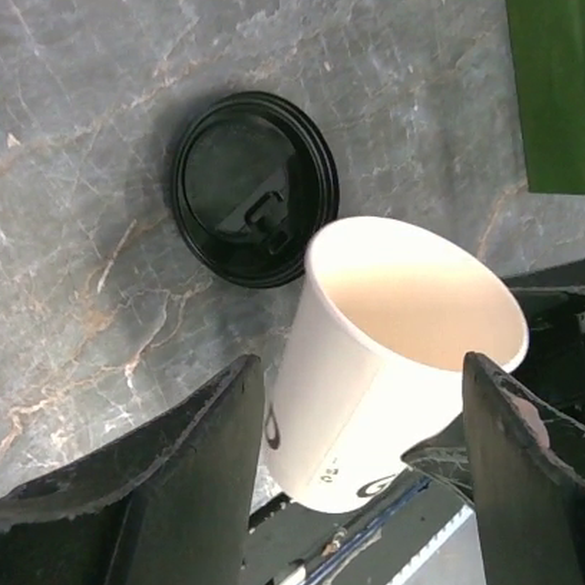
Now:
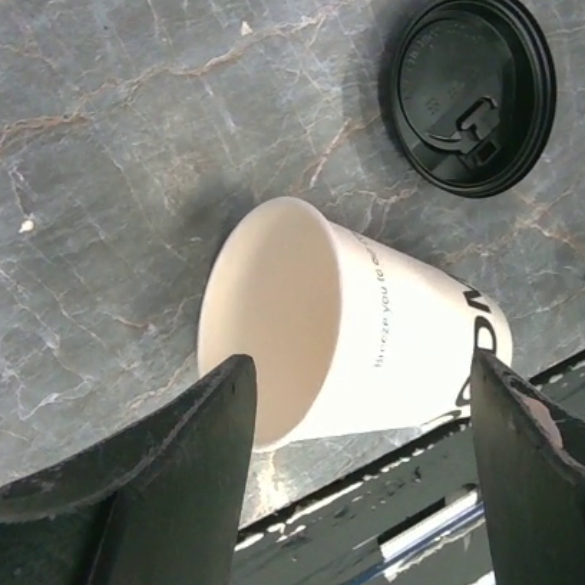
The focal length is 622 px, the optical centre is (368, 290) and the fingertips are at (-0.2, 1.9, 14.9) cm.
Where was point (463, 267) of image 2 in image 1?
[267, 350]
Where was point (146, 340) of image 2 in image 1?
out of view
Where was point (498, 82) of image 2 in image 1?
[283, 176]
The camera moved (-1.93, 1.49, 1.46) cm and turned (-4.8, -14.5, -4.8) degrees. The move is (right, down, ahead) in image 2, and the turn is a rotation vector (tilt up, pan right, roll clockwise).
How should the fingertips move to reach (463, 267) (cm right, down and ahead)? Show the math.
Match in image 1: (267, 350)
Lens distortion: small
With the camera's turn undone = (267, 350) rotated by (4.8, 14.5, 4.8) degrees = (423, 295)
Shift in x = 423 - 463 = -40 px
Pixels from centre = 423 - 368 = 55 px
Depth = (focal length · move right - pixels from centre · move ahead) / shift = (622 · (-1.93) - 55 · 1.46) / (-40) = (-1200.46 - 80.3) / (-40) = -1280.76 / (-40) = 32.0 cm
Right of the camera = (x - centre x) · depth / focal length = (463 - 368) · 32.0 / 622 = 4.9 cm
Down from the camera = (y - centre y) · depth / focal length = (267 - 290) · 32.0 / 622 = -1.2 cm
From the fingertips = (right, down, depth) - fingertips = (4.9, -1.2, 32.0) - (-0.2, 1.9, 14.9) = (5.1, -3.1, 17.1) cm
Between the fingers? no
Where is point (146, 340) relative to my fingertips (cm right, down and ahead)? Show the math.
Match in image 1: out of view, so can't triangulate
Depth ≈ 24.3 cm
Right of the camera = (x - centre x) · depth / focal length = (146 - 368) · 24.3 / 622 = -8.7 cm
Down from the camera = (y - centre y) · depth / focal length = (340 - 290) · 24.3 / 622 = 2.0 cm
From the fingertips = (right, down, depth) - fingertips = (-8.7, 2.0, 24.3) - (-0.2, 1.9, 14.9) = (-8.5, 0.1, 9.4) cm
Between the fingers? no
